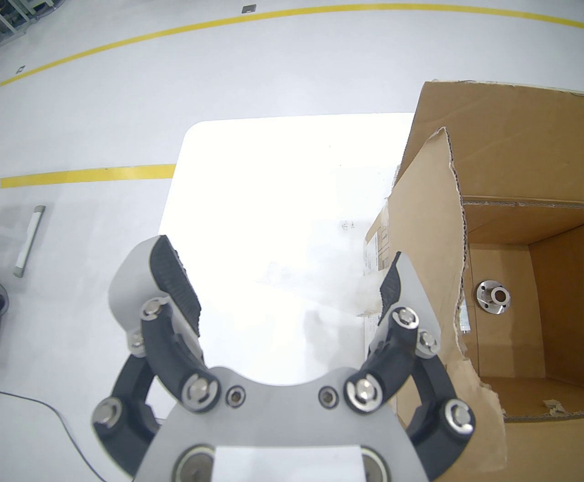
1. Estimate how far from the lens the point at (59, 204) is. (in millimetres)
Maybe 1336 mm.
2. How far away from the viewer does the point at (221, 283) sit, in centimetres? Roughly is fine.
Depth: 43 cm.
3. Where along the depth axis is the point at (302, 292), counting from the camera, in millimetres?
Looks like 404 mm.
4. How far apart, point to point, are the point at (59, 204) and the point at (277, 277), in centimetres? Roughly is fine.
176 cm
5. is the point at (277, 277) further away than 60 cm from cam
No.
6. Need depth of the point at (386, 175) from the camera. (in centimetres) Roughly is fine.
I'd estimate 45 cm.
